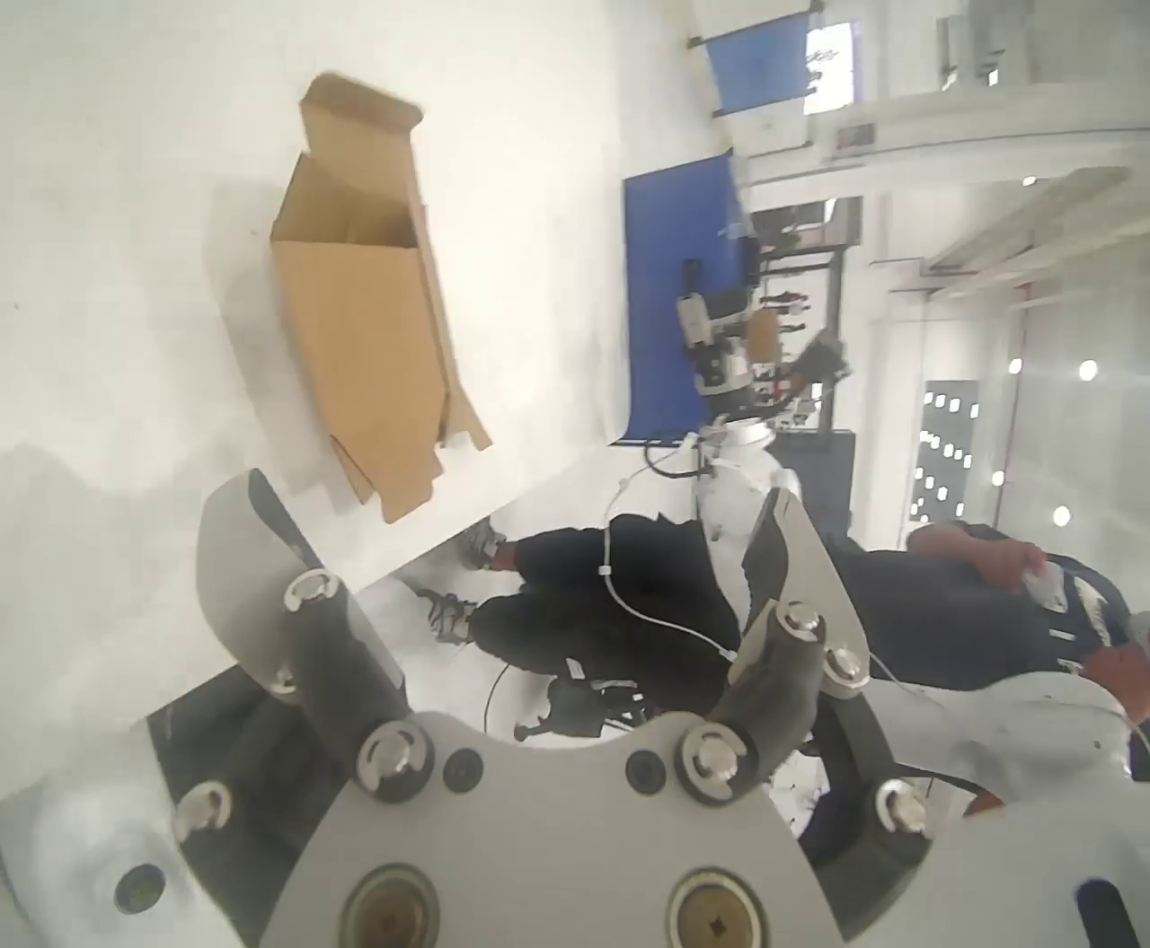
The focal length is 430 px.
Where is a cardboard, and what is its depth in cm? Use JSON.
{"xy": [353, 255], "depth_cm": 19.4}
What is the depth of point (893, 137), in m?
4.219
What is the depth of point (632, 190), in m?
0.630
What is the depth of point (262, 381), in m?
0.202
